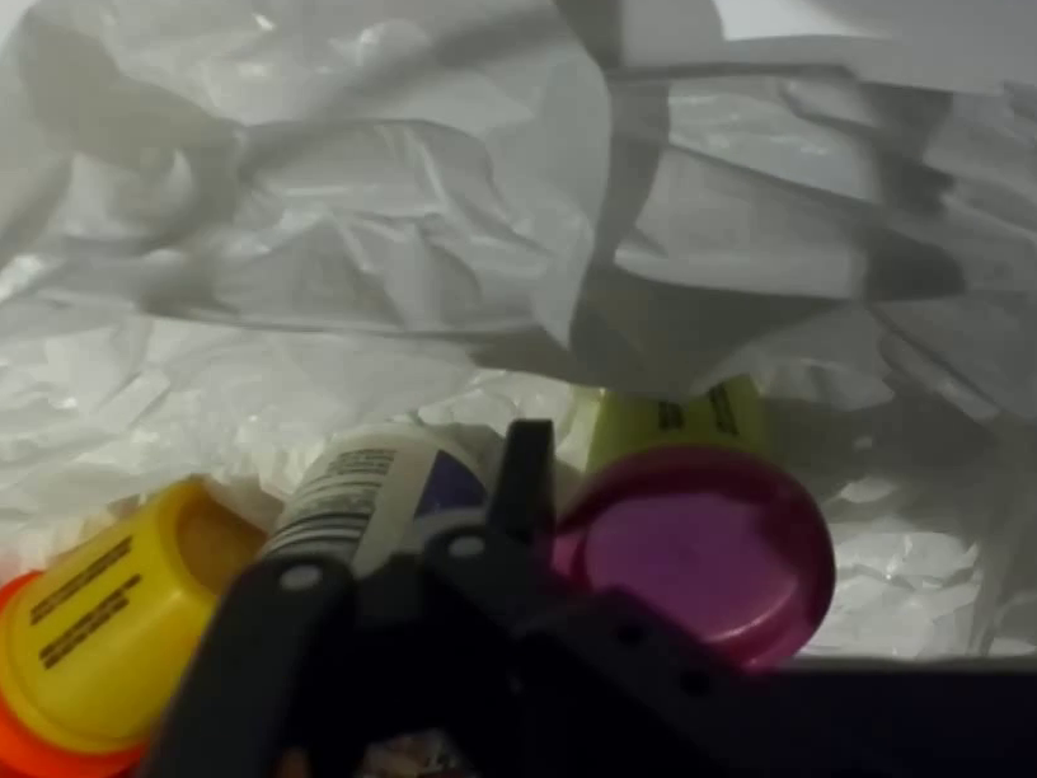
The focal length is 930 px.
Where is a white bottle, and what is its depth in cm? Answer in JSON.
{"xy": [393, 474], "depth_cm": 19.8}
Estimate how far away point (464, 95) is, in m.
0.141
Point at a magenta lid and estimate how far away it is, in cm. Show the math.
Position in the image: (693, 532)
Edges: (589, 484), (828, 600)
Size in pixels = sqrt((828 - 589)^2 + (600 - 484)^2) = 266 px
Real size: about 4.6 cm
Depth = focal length * real size / size in pixels = 930 * 4.6 / 266 = 16.1 cm
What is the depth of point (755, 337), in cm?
16.7
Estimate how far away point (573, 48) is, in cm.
13.9
